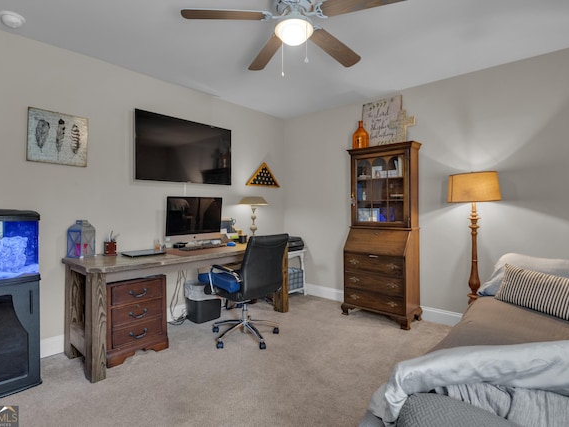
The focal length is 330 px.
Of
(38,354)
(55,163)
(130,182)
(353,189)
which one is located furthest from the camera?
(353,189)

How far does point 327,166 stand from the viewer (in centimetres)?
431

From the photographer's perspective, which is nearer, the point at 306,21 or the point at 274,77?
the point at 306,21

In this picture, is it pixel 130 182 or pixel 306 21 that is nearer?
pixel 306 21

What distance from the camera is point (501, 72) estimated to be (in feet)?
10.0

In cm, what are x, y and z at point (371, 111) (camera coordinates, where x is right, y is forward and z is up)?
(103, 388, 121)

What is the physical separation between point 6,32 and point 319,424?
135 inches

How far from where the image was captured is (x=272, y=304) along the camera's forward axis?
13.1 feet

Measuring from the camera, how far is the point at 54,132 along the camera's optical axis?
2.59 m

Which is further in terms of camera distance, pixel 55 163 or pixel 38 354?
pixel 55 163

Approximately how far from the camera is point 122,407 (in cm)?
192

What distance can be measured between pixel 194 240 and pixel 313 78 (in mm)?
2097

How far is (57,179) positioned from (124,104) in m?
0.92

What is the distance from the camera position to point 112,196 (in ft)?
9.70

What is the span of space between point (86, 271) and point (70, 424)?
920 mm

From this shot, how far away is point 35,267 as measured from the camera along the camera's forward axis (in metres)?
2.20

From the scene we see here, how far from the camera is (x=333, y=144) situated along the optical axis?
13.9ft

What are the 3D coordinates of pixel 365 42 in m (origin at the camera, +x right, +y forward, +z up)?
(0.63, 2.57, 1.34)

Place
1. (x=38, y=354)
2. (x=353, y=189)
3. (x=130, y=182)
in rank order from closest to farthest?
(x=38, y=354)
(x=130, y=182)
(x=353, y=189)

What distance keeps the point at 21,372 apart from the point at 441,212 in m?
3.77

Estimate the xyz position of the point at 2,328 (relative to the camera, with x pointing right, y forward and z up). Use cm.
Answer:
(-184, 206, -75)

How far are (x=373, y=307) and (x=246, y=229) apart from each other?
1.82m

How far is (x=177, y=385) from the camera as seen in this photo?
7.11 ft
